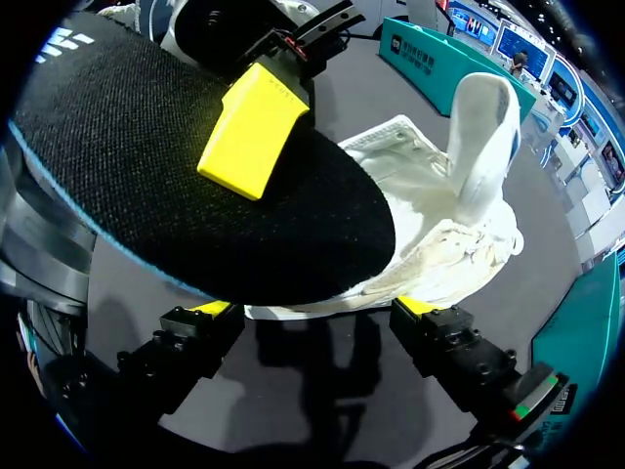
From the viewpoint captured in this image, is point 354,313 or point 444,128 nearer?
point 354,313

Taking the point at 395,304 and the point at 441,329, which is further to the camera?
the point at 395,304

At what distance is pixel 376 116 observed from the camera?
0.932 feet

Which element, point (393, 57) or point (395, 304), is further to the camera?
point (393, 57)

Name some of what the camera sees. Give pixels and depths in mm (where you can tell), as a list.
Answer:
- insole (175, 166): 44 mm
- shoe (438, 229)

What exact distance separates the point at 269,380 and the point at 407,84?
559mm

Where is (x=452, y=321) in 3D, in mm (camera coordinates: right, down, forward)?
(58, 41, 67)

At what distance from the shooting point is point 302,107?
0.214 feet

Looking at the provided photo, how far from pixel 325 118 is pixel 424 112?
192mm

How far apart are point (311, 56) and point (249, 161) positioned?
3.44 inches

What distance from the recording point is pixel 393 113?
291 mm

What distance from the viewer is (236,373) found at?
13.5 centimetres

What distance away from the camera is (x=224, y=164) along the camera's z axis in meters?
0.051

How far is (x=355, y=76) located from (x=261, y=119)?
429 mm

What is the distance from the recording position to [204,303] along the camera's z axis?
161mm

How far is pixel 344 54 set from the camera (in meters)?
0.443

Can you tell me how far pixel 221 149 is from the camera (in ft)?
0.163

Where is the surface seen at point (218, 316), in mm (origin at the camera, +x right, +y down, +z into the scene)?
(-46, 43, 83)
